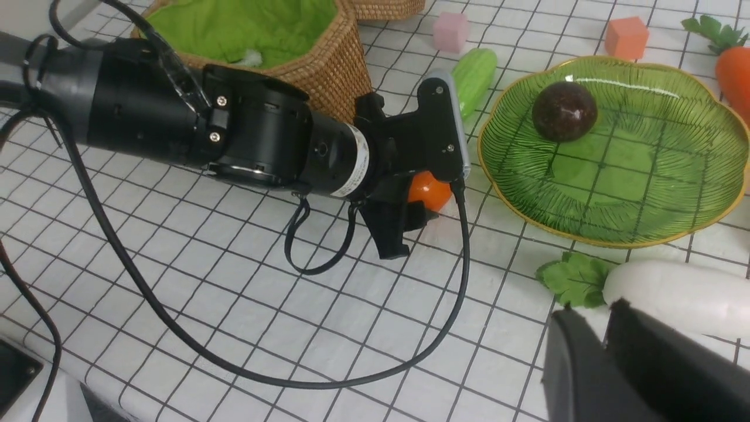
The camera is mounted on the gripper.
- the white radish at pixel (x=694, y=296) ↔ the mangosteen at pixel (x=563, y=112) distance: 21.9 cm
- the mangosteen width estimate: 6.4 cm
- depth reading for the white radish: 41.5 cm
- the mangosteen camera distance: 54.0 cm
